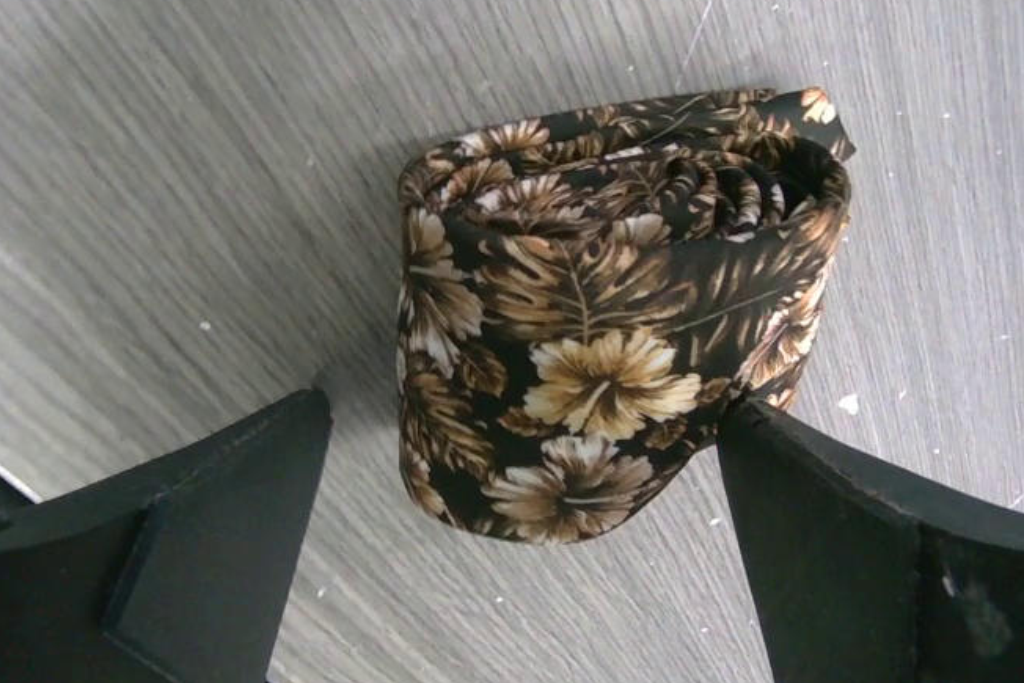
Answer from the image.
Give the depth of the small roll @ (x=594, y=379) relative to the camera.
A. 0.223 m
B. 0.428 m
C. 0.117 m
Answer: C
Any idea how wide the small roll @ (x=594, y=379) is?
A. 0.081 m
B. 0.040 m
C. 0.057 m
D. 0.115 m
Answer: A
